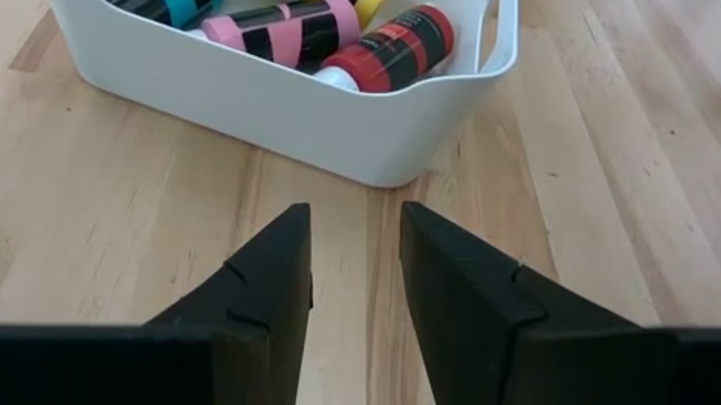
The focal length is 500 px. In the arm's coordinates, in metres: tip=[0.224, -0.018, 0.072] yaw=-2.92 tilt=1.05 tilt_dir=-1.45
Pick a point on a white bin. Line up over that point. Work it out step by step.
White bin: at (278, 84)
Where the gripper would land: (298, 344)
Offset right in the picture ≈ -0.017 m
Offset up in the picture ≈ 0.079 m
Picture right, in the arm's axes = (cos(yaw), sin(yaw)) = (cos(-2.92), sin(-2.92)) = (-0.976, -0.220)
Picture up, in the arm's axes = (-sin(yaw), cos(yaw)) = (0.220, -0.976)
Move = offset right × picture right + offset up × picture up = -0.017 × (-0.976, -0.220) + 0.079 × (0.220, -0.976) = (0.034, -0.073) m
New position = tip + move = (0.224, -0.018) + (0.034, -0.073) = (0.258, -0.091) m
Distance to move = √(0.034² + (-0.073)²) = 0.081 m
Already lined up (within 0.02 m)? 0.081 ≥ 0.02, so no
